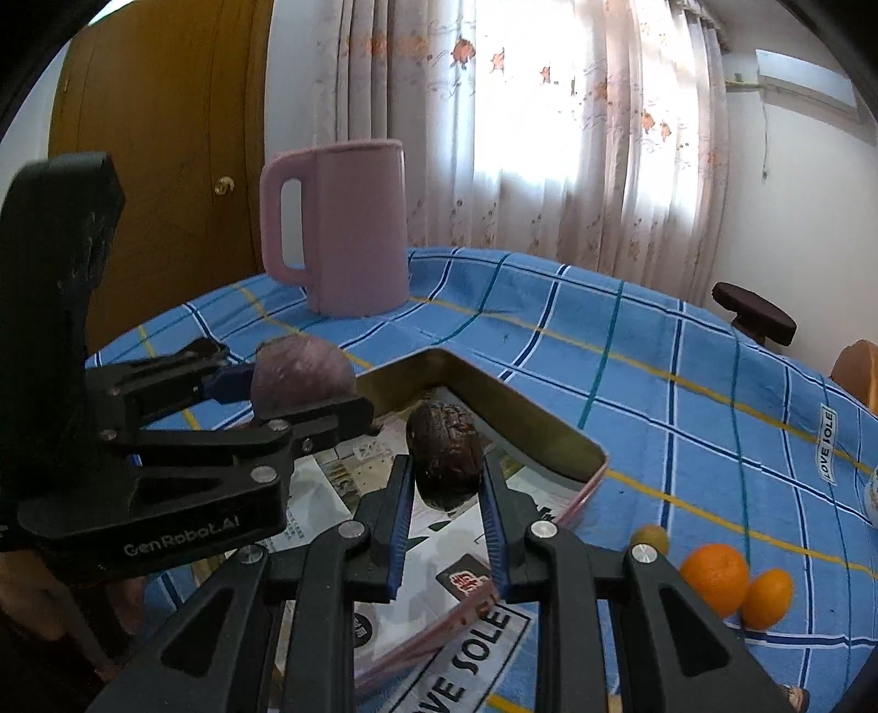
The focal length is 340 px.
I'm curious how wide the dark wrinkled fruit @ column 443, row 441 is. In millimetres, please. A rough figure will do. Leave out the unit.
22

The pink jug @ column 355, row 273 or the dark wrinkled fruit @ column 443, row 441: which one is nearer the camera?
dark wrinkled fruit

Okay, and how long is the dark wrinkled fruit @ column 443, row 441 in millimetres? A rough figure will do. Leave out the unit.
36

Roughly how far is the dark wrinkled fruit @ column 443, row 441 from the pink jug @ column 355, row 273 in the actual scene in millimetres? A rough figure will do. Leave out the unit.
320

